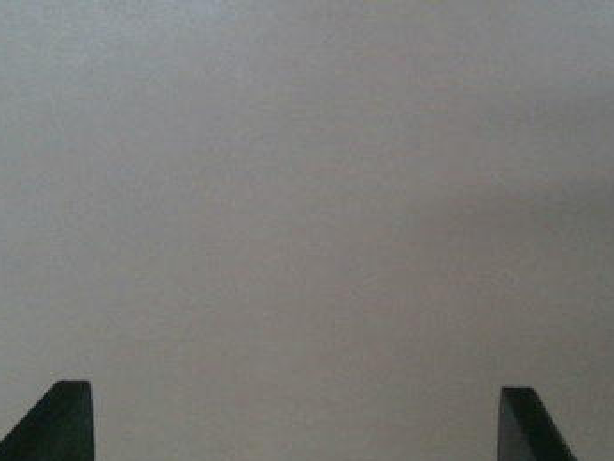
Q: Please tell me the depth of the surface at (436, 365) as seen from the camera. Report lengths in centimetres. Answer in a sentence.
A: From the viewpoint of this photo, the surface at (436, 365) is 67.2 centimetres away.
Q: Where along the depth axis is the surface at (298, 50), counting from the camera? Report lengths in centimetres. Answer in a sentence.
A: The depth of the surface at (298, 50) is 60.4 centimetres.
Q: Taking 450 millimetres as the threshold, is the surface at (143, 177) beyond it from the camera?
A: yes
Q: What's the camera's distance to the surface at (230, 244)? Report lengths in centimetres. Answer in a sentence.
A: The surface at (230, 244) sits 65.4 centimetres from the camera.
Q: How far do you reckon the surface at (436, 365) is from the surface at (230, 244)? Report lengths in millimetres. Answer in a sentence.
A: The surface at (230, 244) lies at a distance from the surface at (436, 365) of about 229 millimetres.
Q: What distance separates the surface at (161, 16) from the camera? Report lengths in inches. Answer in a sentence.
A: The surface at (161, 16) sits 23.7 inches from the camera.
